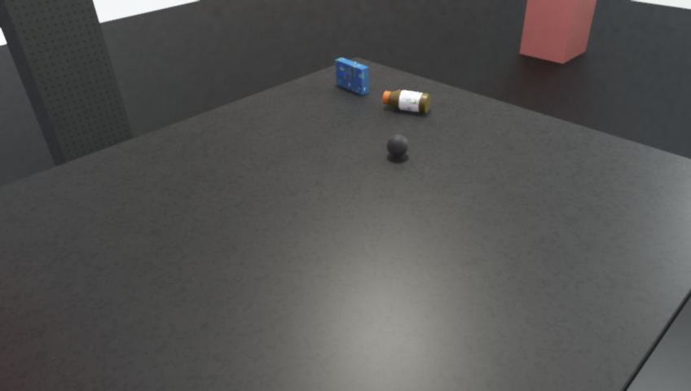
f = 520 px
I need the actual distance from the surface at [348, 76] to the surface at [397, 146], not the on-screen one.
37.8 cm

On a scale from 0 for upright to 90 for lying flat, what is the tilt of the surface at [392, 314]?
90 deg

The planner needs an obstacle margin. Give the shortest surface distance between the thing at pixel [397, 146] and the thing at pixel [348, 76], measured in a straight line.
29.4 cm

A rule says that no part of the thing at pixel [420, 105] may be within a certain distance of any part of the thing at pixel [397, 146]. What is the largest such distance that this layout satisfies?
16.9 cm

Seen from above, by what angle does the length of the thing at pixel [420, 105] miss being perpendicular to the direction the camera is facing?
24 deg

